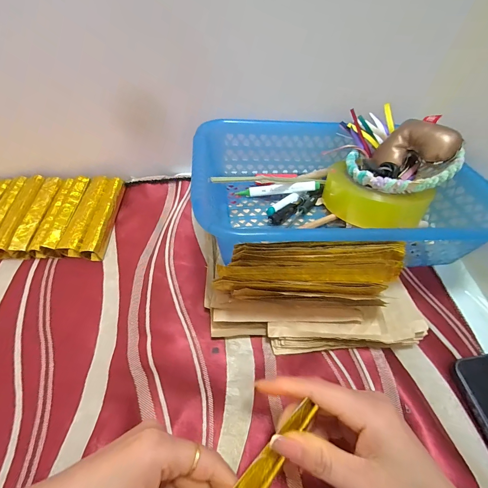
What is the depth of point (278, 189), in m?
0.38
